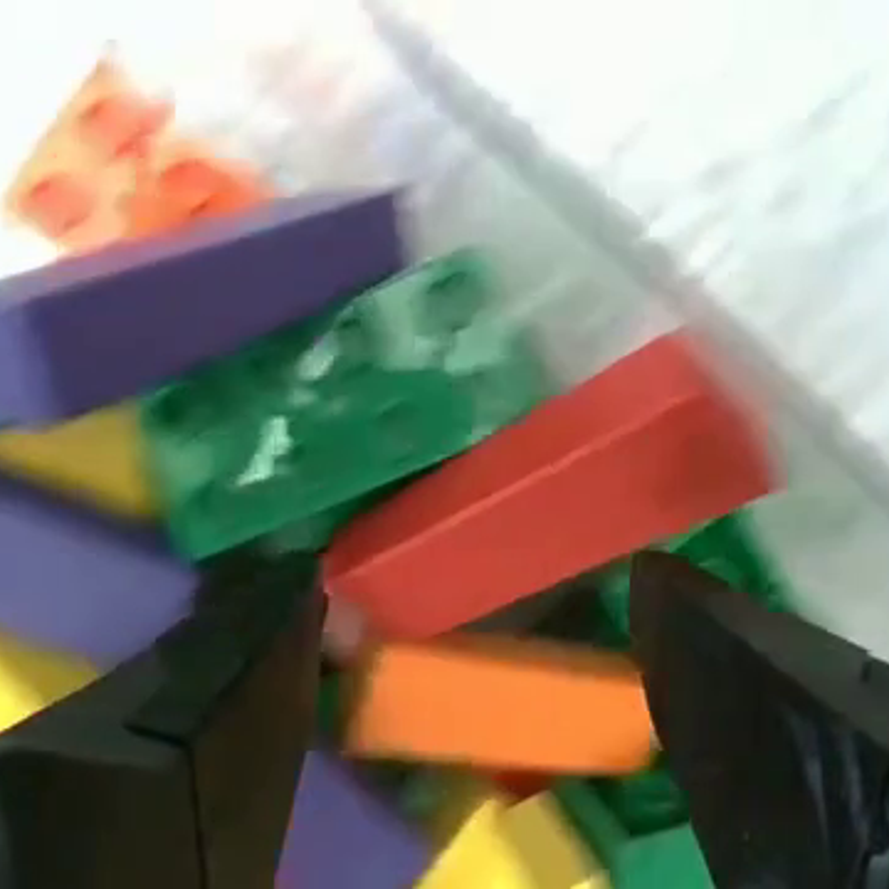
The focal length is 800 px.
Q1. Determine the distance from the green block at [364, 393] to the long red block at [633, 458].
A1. My estimate is 1.8 inches.

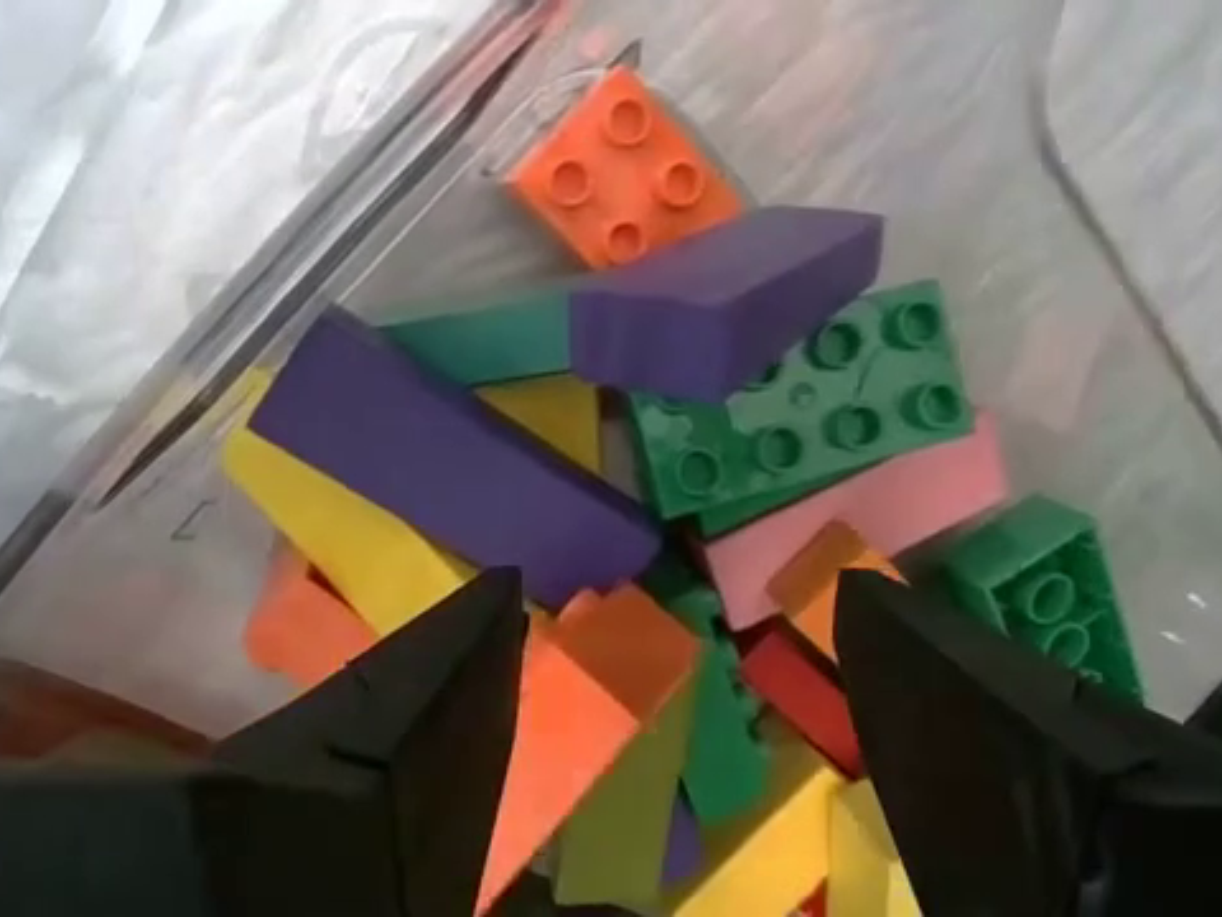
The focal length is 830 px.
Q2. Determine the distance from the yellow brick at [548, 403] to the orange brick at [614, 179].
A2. My estimate is 1.9 inches.

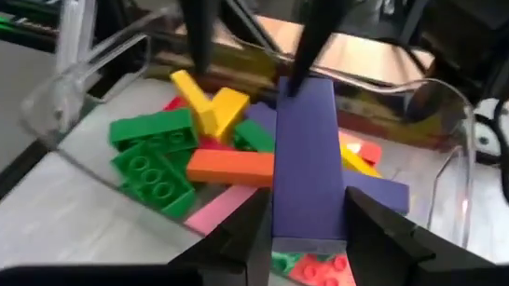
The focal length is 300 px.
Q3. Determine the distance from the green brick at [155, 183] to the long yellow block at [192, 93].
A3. My estimate is 3.4 inches.

